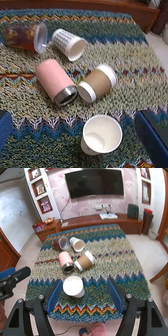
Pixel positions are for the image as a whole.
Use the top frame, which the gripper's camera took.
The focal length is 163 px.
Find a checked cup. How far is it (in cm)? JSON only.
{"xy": [68, 44], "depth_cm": 42.0}
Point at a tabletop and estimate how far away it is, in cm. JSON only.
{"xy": [24, 156], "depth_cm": 28.4}
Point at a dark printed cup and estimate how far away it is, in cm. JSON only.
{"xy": [21, 36], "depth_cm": 41.7}
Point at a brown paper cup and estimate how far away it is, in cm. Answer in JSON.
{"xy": [97, 83], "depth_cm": 35.8}
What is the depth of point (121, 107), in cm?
38.9
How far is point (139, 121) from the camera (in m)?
0.10
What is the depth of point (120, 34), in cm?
57.9
